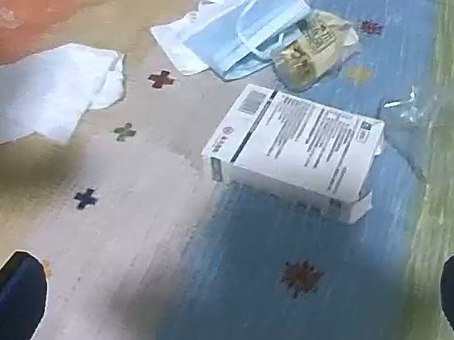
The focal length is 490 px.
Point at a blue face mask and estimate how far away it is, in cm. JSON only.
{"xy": [236, 43], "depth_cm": 36.8}
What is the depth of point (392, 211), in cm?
29.6
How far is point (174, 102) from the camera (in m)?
0.358
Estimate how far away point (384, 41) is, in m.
0.399
